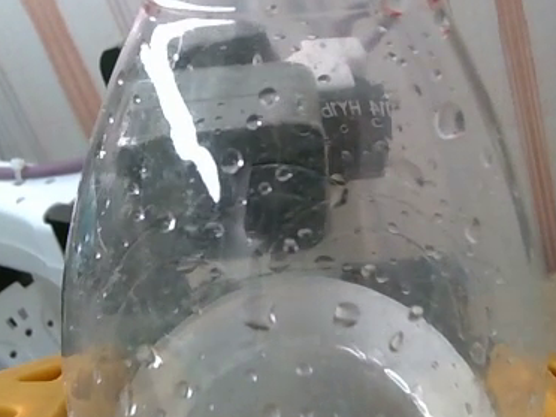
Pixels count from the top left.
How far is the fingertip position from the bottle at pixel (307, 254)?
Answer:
approx 0.037 metres
